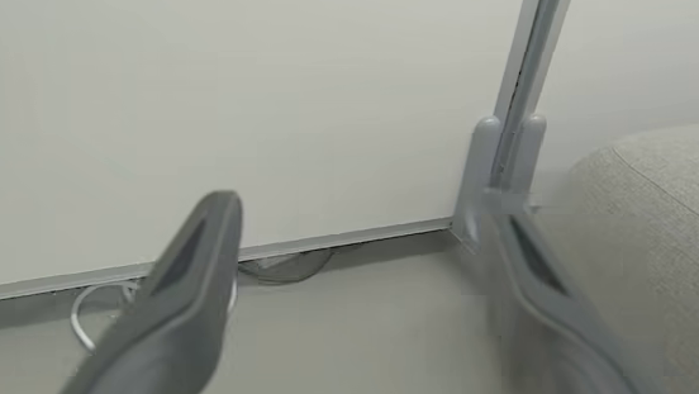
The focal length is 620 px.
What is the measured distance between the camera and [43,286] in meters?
0.715

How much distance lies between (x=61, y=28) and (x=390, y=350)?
0.519 m

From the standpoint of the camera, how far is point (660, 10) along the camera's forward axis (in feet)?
2.745

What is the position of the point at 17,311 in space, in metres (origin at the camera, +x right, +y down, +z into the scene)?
(-0.404, 0.138, 0.772)

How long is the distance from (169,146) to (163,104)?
50 mm

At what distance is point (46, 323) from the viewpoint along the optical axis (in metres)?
0.760

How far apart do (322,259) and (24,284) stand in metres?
0.386

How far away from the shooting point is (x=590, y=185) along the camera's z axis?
1.888ft

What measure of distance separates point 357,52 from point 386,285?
0.353 metres

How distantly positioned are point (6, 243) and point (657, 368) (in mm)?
642

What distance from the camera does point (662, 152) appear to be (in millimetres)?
549

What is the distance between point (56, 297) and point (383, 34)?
1.725 ft

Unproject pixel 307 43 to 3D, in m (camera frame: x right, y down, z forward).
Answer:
(-0.046, -0.169, 0.673)

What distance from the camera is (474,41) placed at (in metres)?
0.755

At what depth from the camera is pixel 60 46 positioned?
581 millimetres

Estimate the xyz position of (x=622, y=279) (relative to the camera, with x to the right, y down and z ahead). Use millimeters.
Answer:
(232, 70, 517)

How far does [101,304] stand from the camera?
0.791m

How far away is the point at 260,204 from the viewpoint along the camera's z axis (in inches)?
30.10
